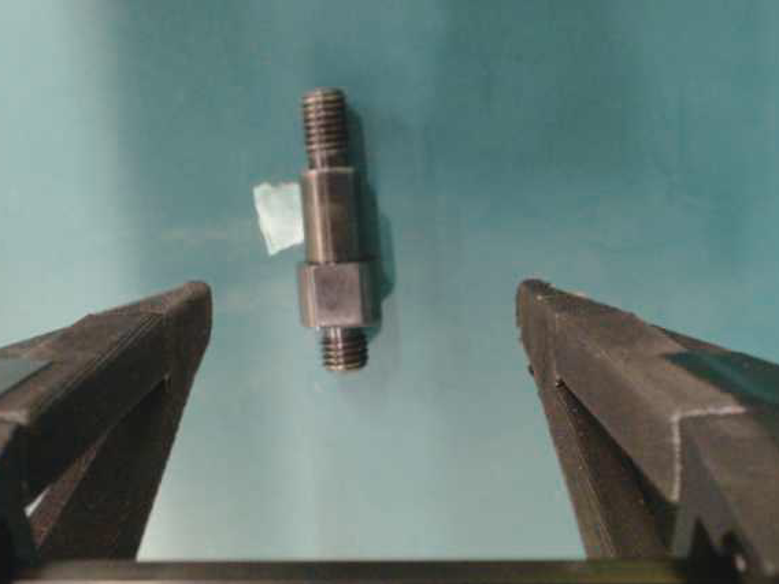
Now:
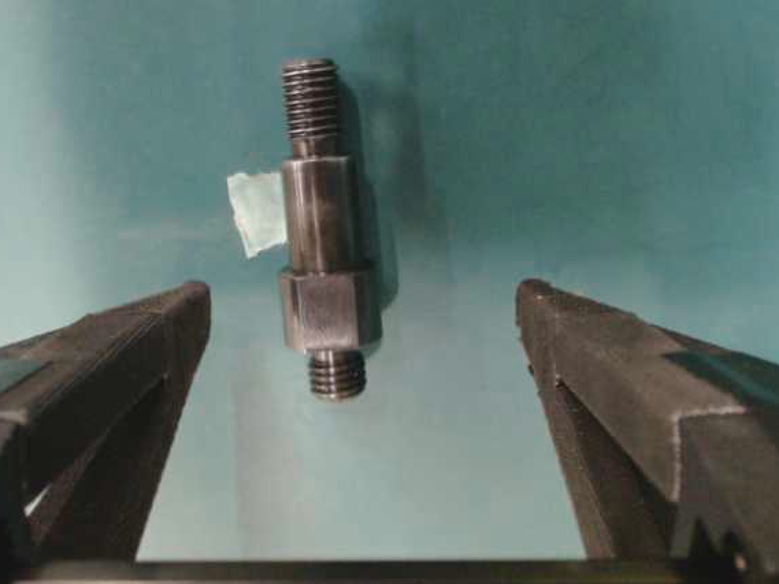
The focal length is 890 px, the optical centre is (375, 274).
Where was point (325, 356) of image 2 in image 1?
[334, 333]
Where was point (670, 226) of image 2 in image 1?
[620, 228]
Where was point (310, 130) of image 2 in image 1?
[323, 146]
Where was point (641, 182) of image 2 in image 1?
[595, 191]
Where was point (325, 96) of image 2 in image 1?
[335, 119]
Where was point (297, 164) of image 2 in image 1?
[312, 174]
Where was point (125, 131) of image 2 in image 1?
[171, 149]
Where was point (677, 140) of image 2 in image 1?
[624, 156]
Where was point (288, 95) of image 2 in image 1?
[305, 118]
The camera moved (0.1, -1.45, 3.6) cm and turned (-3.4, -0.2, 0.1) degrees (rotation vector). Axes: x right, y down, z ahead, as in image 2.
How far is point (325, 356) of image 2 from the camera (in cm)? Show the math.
Same point in image 1: (334, 333)
Lens distortion: small
Corrected for the turn = (334, 333) rotated by (3.4, 0.2, -0.1) degrees = (337, 280)
Shift in y = 280 - 356 = -76 px
Pixels from centre = 280 - 274 = 6 px
Depth = (focal length * move down - pixels from centre * move ahead) / shift = (890 * (-1.45) - 6 * 3.6) / (-76) = (-1290.5 - 21.6) / (-76) = -1312.1 / (-76) = 17.3 cm
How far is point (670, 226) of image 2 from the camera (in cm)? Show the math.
Same point in image 1: (620, 228)
Lens distortion: small
Corrected for the turn = (620, 228) rotated by (3.4, 0.2, -0.1) degrees = (624, 174)
Shift in y = 174 - 226 = -52 px
Pixels from centre = 174 - 274 = -100 px
Depth = (focal length * move down - pixels from centre * move ahead) / shift = (890 * (-1.45) - (-100) * 3.6) / (-52) = (-1290.5 - (-360)) / (-52) = -930.5 / (-52) = 17.9 cm
